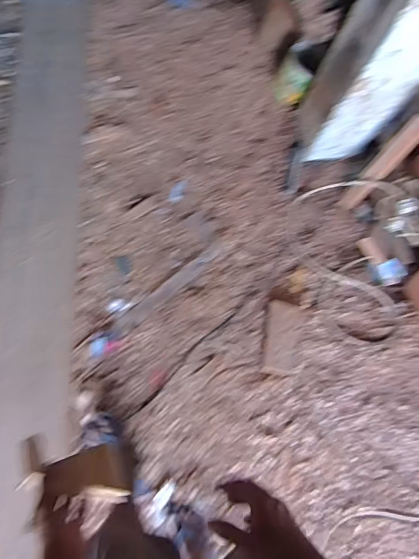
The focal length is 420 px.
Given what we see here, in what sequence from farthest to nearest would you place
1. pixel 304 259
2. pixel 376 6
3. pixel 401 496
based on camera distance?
pixel 304 259
pixel 401 496
pixel 376 6

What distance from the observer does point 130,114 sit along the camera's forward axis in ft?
5.146

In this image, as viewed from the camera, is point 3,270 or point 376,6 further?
point 3,270

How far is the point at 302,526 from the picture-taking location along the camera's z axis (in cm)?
128.3

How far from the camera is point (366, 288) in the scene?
4.825ft

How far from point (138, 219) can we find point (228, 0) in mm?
1159

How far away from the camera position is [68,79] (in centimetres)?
158.9

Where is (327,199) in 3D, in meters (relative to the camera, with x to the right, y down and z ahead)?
(0.441, -0.312, 1.621)

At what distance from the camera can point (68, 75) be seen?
1600 millimetres

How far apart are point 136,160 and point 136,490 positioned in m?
1.114

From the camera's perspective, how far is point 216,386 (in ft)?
4.520

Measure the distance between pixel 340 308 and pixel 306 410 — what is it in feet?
1.194

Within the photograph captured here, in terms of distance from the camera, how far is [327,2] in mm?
1389

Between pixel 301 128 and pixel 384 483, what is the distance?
1244mm

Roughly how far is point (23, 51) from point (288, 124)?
43.82 inches

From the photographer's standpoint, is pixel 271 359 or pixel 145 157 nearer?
pixel 271 359

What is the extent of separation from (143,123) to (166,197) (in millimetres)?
315

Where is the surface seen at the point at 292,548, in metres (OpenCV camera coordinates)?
(0.089, 0.297, 0.495)

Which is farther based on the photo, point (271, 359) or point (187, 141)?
point (187, 141)

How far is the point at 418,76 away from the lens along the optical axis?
133.8 cm

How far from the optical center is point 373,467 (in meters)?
1.326

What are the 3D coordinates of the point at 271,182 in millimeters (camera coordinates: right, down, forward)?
(229, -375, 1593)

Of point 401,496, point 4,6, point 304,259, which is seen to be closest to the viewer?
point 401,496
